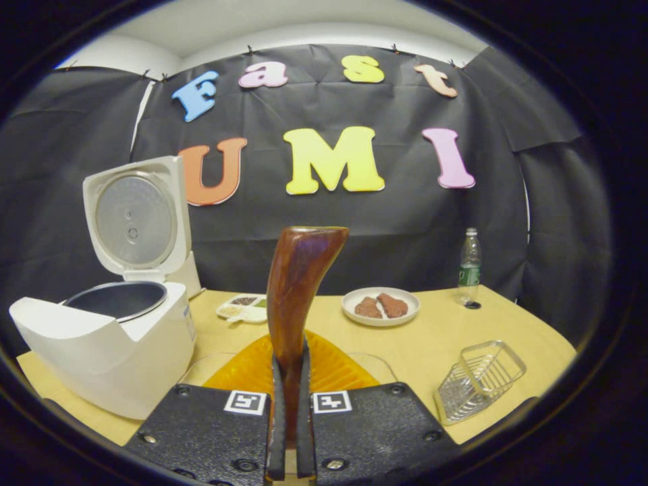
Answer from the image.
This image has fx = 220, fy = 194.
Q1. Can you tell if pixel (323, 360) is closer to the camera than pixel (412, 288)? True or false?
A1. True

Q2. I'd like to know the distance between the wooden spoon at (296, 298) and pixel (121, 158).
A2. 41.2 inches

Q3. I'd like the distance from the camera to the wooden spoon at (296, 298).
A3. 3.3 inches

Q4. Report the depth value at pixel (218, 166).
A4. 27.5 inches

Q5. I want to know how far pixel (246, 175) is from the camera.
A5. 27.9 inches

